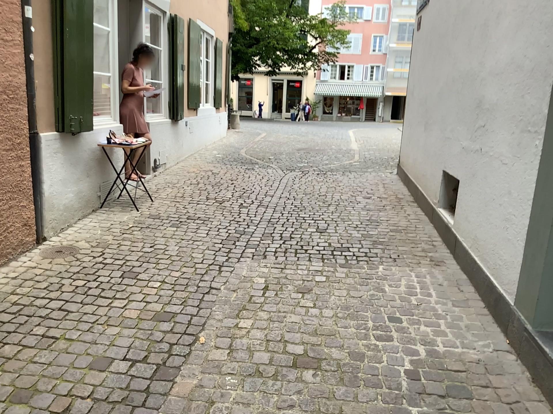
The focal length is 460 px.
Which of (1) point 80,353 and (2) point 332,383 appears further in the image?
(1) point 80,353

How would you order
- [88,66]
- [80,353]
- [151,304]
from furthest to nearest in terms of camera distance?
[88,66] → [151,304] → [80,353]

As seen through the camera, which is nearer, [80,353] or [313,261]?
[80,353]

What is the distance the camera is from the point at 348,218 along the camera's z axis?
15.8ft

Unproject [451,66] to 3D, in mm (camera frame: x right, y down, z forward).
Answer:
(1691, -1325, 4320)

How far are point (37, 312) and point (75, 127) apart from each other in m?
1.93

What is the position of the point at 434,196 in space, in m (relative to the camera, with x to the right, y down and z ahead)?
(1.67, -0.11, 4.73)

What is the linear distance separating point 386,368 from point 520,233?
1.03 metres

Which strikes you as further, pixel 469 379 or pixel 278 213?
pixel 278 213

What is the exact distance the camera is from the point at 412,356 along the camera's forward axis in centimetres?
238

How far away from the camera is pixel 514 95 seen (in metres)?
2.73

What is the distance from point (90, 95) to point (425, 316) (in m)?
3.30

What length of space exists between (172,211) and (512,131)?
129 inches

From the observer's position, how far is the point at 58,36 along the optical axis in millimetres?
3711

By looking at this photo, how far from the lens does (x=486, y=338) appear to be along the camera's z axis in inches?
101

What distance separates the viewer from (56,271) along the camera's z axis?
126 inches

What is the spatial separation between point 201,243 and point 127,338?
5.08 feet

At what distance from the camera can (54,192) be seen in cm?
381

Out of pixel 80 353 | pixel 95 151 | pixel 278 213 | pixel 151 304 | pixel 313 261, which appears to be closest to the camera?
pixel 80 353

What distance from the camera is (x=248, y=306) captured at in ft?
9.41

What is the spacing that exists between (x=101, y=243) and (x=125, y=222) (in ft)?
1.96

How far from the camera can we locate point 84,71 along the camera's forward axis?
393cm

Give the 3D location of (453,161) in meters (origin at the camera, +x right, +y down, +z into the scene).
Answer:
(1.58, -0.40, 4.00)
